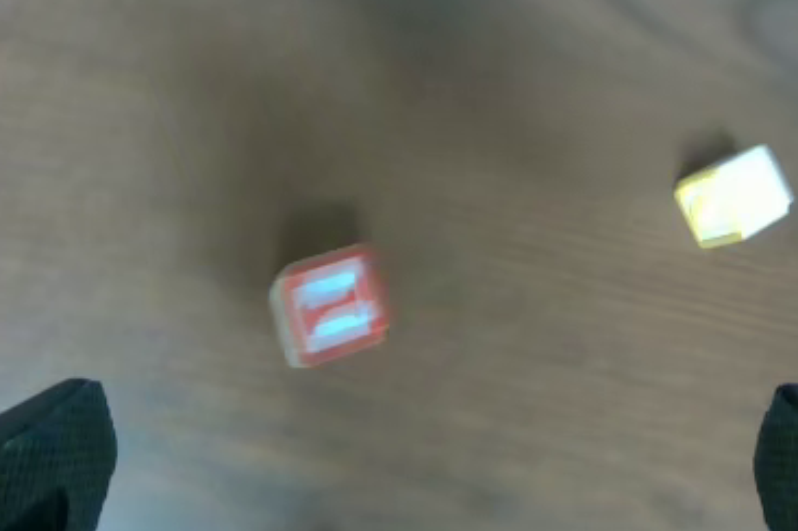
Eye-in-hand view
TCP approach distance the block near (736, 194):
19.8 cm
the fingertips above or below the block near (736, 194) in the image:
Below
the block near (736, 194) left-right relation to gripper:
Right
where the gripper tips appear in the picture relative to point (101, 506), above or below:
Above
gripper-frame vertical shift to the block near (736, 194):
Down: 7.1 cm
